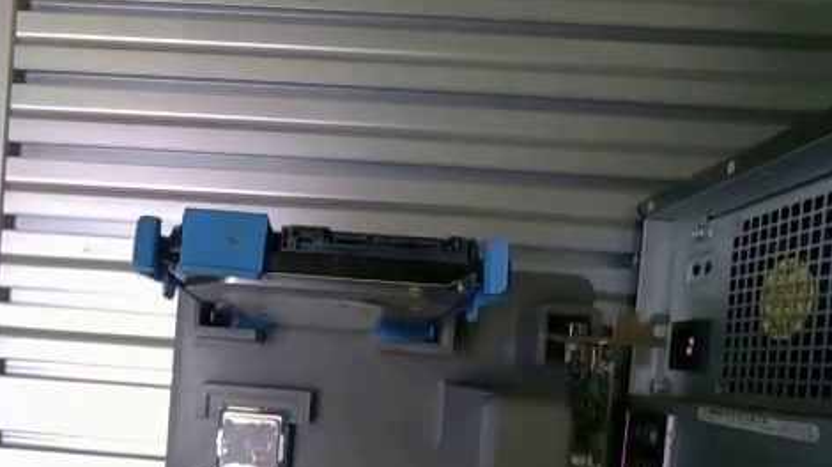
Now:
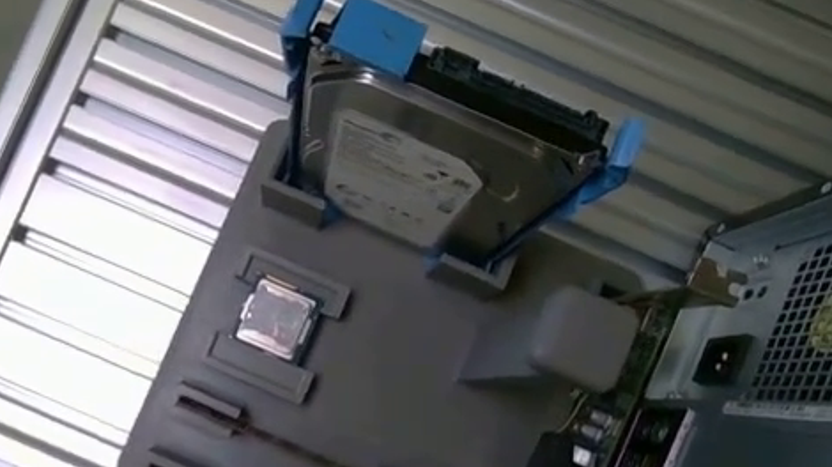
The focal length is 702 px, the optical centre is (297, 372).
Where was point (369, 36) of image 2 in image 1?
[214, 247]
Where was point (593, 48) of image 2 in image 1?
[469, 67]
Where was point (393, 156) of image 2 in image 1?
[292, 302]
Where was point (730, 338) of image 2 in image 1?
[691, 322]
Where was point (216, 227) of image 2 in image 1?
[169, 371]
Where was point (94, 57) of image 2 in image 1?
[1, 251]
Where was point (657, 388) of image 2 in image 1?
[639, 378]
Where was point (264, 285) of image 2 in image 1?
[228, 418]
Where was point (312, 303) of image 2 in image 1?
[278, 419]
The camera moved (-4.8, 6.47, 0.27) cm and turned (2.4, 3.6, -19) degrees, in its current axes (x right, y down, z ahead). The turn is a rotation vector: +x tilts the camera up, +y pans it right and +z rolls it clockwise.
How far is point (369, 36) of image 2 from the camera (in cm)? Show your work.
In image 1: (214, 247)
Lens distortion: small
With the camera's turn undone = (214, 247) rotated by (-2.4, -3.6, 19) degrees = (211, 248)
Disparity in y = 248 - 36 = 212 px
Pixels from centre = 248 - 372 = -124 px
Depth = (focal length × move down - pixels from centre × move ahead) / disparity = (702 × 6.47 - (-124) × 0.27) / 212 = (4541.94 - (-33.48)) / 212 = 4575.42 / 212 = 21.6 cm
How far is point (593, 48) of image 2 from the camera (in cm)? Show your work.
In image 1: (469, 67)
Lens distortion: small
With the camera's turn undone = (469, 67) rotated by (-2.4, -3.6, 19) degrees = (503, 168)
Disparity in y = 168 - 48 = 120 px
Pixels from centre = 168 - 372 = -204 px
Depth = (focal length × move down - pixels from centre × move ahead) / disparity = (702 × 6.47 - (-204) × 0.27) / 120 = (4541.94 - (-55.08)) / 120 = 4597.02 / 120 = 38.3 cm
